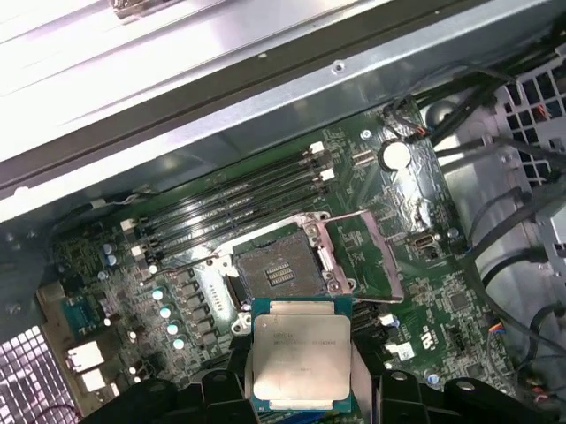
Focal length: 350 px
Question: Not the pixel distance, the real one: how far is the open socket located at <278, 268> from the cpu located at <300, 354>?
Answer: around 0.12m

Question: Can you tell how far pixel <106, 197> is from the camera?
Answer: around 0.23m

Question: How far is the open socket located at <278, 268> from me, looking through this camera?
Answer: around 0.27m

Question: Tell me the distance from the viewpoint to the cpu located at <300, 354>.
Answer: around 0.15m

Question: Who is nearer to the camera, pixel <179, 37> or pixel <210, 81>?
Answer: pixel <210, 81>

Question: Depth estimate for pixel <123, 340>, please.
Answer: around 0.28m

